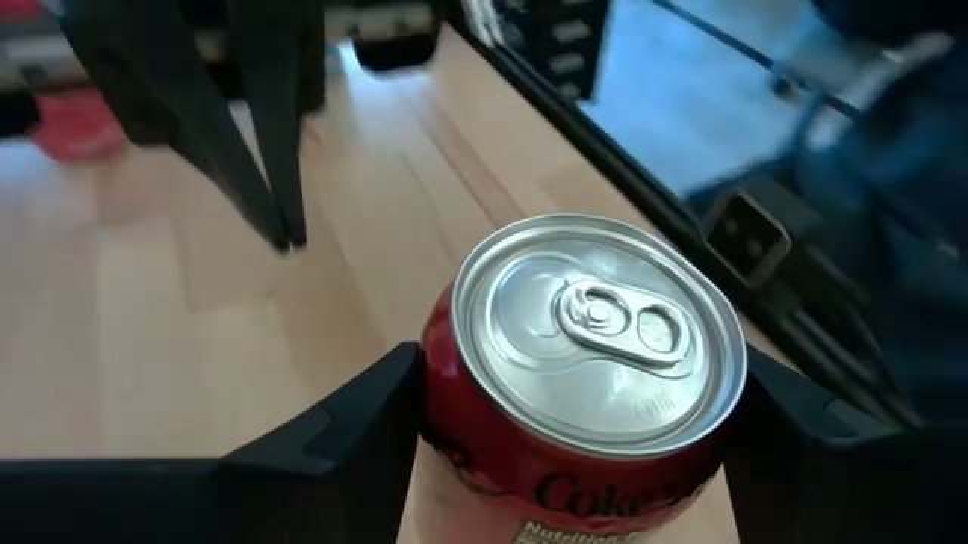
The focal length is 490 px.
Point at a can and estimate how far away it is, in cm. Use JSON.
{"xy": [586, 348], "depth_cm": 8.3}
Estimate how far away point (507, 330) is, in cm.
8.5
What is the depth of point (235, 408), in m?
0.247
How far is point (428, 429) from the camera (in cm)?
9.0
